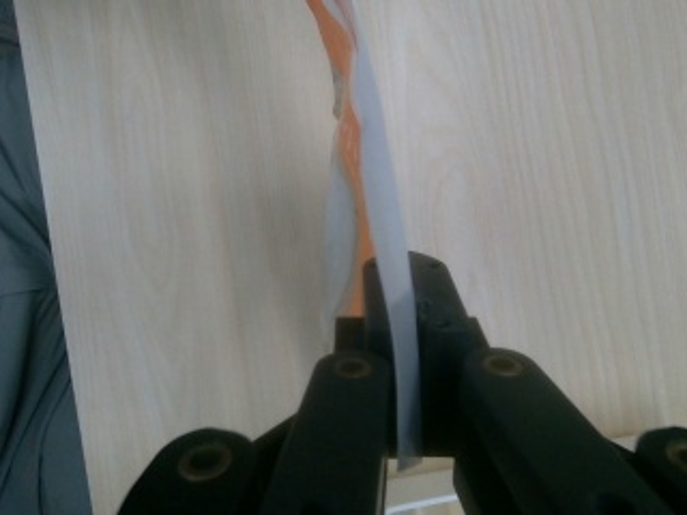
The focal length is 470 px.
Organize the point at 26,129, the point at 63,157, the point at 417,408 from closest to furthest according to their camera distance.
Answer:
the point at 417,408 → the point at 63,157 → the point at 26,129

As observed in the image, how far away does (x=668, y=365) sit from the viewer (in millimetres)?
305

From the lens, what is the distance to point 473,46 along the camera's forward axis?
0.30 meters

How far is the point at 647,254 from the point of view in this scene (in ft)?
1.00

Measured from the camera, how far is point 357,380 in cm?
7.1

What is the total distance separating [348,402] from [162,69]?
293mm

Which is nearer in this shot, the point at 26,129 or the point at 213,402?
the point at 213,402

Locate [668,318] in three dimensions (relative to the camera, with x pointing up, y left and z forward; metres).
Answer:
(-0.041, -0.219, 0.305)

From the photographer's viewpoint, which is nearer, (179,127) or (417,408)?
(417,408)

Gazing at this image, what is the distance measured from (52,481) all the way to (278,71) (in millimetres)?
341

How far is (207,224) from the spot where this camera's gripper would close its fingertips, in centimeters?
21.0

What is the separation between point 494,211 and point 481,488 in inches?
10.10

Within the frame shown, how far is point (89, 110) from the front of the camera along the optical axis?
0.29m

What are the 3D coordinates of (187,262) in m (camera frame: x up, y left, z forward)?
(-0.003, 0.097, 0.296)

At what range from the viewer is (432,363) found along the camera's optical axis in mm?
80

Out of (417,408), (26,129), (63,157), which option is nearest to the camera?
(417,408)

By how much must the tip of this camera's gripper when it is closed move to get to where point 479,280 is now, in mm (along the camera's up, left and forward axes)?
(-8, -77, 189)

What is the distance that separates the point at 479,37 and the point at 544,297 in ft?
0.57

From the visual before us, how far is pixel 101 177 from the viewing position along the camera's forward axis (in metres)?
0.29

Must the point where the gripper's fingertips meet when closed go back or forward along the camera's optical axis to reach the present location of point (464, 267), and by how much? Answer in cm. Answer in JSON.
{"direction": "forward", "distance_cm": 18.9}

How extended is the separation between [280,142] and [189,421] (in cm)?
18.5

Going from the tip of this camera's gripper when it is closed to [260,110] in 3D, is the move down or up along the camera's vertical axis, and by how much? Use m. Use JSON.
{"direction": "up", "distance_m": 0.100}

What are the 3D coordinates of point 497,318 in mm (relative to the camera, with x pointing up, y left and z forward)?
(-40, -101, 302)

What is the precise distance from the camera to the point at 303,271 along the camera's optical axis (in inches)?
11.75

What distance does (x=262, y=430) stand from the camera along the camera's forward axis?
11.72 inches

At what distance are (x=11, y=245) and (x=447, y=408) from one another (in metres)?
0.35
